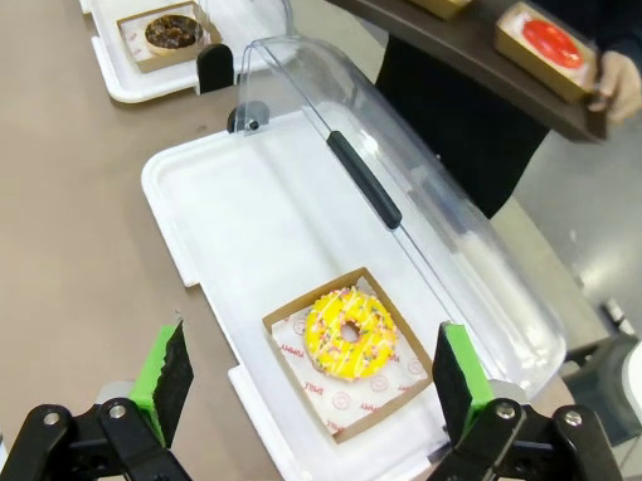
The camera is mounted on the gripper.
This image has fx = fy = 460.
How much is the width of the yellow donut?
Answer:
approx. 9.2 centimeters
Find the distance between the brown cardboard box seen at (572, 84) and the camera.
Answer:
approx. 40.3 centimeters
